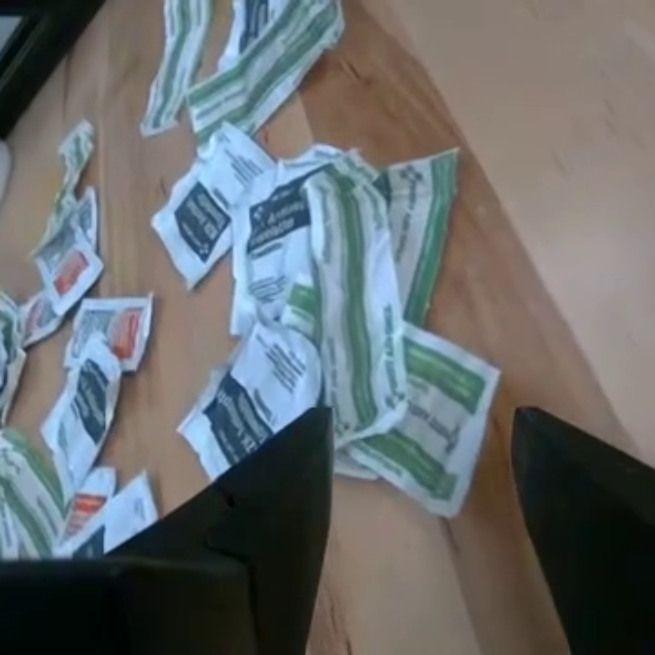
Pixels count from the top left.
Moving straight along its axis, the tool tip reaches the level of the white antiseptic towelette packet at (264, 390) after 0.06 m.
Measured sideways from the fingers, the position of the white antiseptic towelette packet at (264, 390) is 0.04 m left.
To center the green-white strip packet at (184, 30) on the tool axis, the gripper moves 0.10 m left and 0.09 m up.
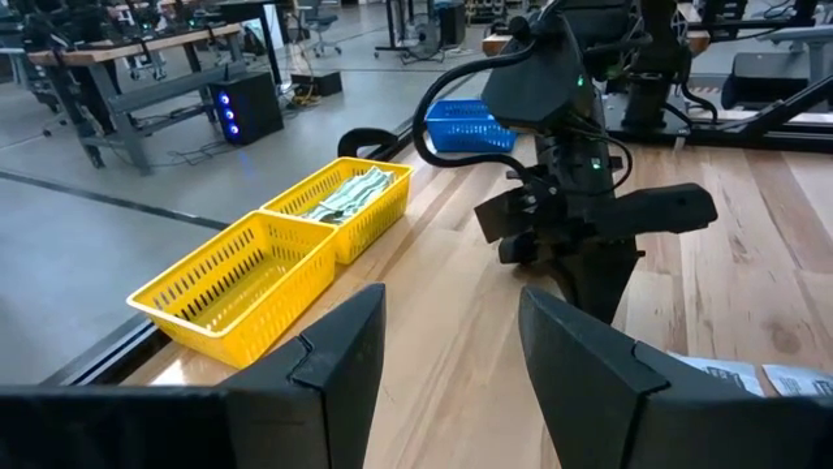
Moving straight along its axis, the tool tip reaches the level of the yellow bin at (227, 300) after 0.27 m.
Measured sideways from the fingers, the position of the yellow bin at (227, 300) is 0.20 m left.
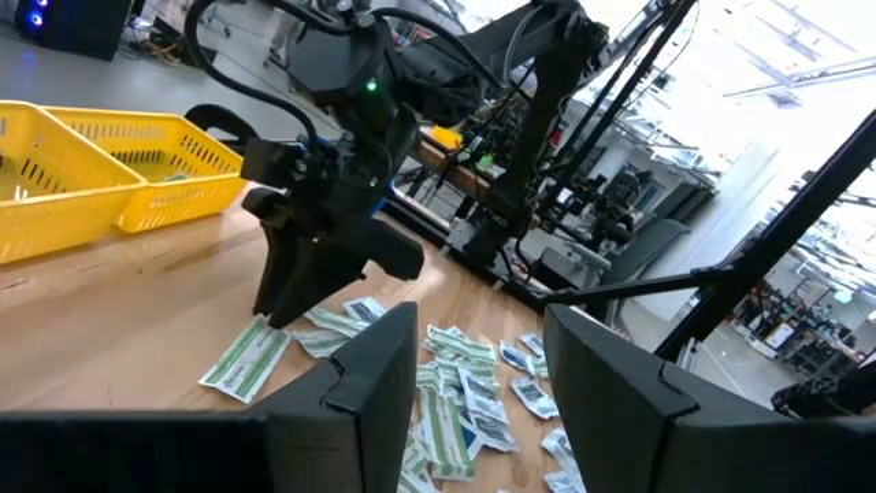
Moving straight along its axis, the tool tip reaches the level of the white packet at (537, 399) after 0.31 m.
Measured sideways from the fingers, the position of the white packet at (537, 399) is 0.10 m right.
